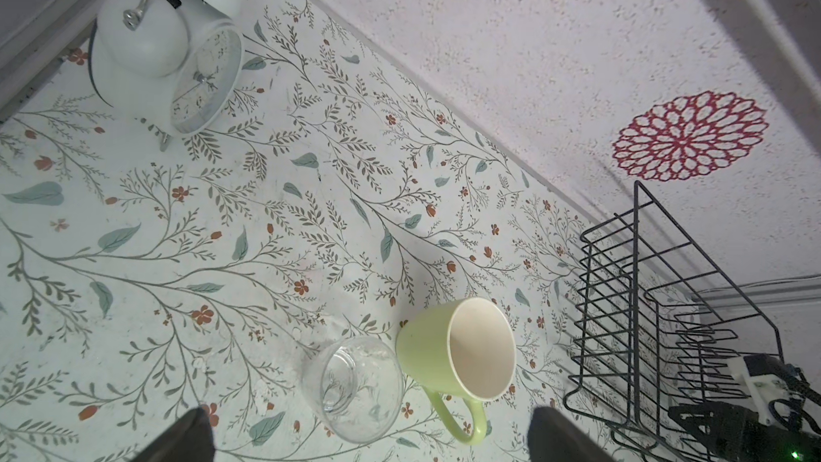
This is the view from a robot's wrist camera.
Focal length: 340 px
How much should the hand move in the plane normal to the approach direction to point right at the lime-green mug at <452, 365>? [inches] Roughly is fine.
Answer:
2 inches right, 5 inches down
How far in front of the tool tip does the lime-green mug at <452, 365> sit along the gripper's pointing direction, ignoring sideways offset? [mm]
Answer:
About 135 millimeters
